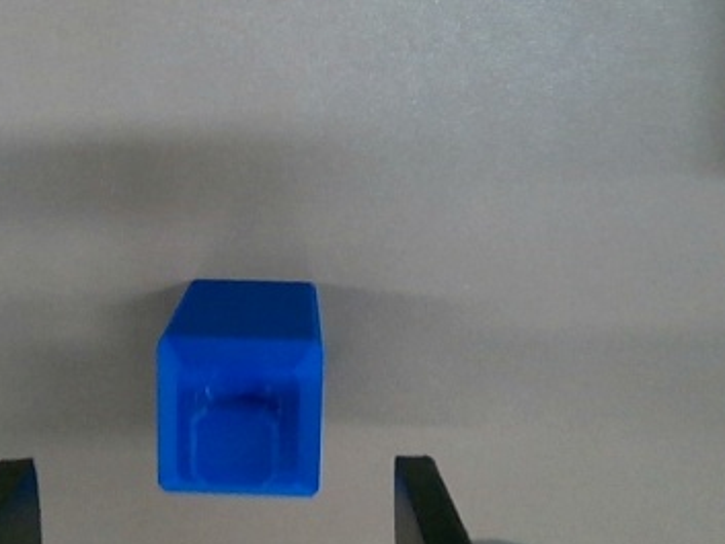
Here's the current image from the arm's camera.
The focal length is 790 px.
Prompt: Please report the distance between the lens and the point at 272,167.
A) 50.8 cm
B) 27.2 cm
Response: B

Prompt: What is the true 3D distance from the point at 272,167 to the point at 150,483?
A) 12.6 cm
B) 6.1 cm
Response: A

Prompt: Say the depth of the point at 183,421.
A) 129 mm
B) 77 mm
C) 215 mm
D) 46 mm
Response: C

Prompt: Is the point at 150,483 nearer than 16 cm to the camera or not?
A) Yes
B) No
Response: B

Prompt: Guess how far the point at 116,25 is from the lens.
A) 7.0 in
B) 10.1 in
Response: B

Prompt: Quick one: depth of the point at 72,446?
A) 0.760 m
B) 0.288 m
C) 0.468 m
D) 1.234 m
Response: B

